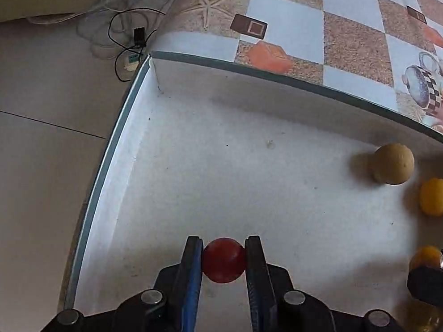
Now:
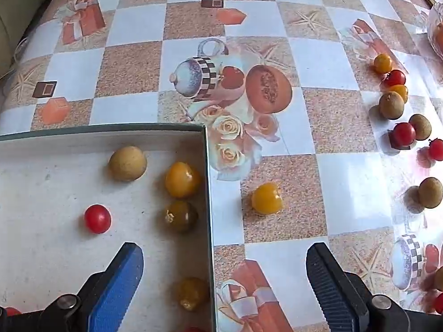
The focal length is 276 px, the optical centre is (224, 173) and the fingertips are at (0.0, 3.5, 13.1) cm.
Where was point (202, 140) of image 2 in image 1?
out of view
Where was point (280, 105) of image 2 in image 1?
out of view
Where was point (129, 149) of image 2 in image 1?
[406, 149]
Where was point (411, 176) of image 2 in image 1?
out of view
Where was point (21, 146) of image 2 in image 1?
[233, 86]
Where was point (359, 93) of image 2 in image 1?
out of view
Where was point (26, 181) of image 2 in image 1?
[228, 141]
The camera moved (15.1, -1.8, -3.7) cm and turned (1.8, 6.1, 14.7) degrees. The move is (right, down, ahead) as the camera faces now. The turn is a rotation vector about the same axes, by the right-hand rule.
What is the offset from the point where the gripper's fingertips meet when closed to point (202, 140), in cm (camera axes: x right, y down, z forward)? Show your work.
Match in image 1: out of view, so can't triangulate
Depth by eye ≈ 19.6 cm
Right of the camera = (x - centre x) × depth / focal length = (202 - 224) × 19.6 / 276 = -1.6 cm
Down from the camera = (y - centre y) × depth / focal length = (140 - 173) × 19.6 / 276 = -2.3 cm
Offset = (right, down, depth) - fingertips = (-1.6, -2.3, 19.6) - (0.0, 3.5, 13.1) = (-1.6, -5.8, 6.5) cm
Between the fingers? no
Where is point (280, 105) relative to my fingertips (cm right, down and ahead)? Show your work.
Match in image 1: out of view, so can't triangulate
Depth by eye ≈ 22.9 cm
Right of the camera ≈ 4.8 cm
Down from the camera ≈ -5.8 cm
Offset = (right, down, depth) - fingertips = (4.8, -5.8, 22.9) - (0.0, 3.5, 13.1) = (4.8, -9.3, 9.8) cm
Between the fingers? no
